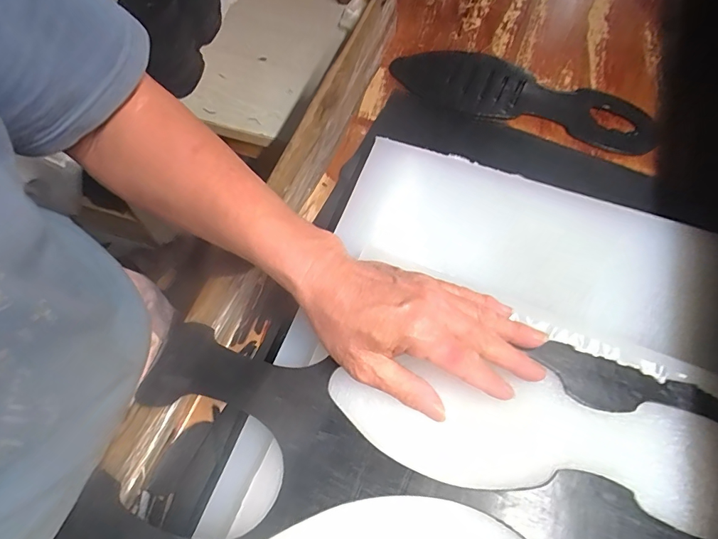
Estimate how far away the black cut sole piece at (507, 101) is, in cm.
49.1
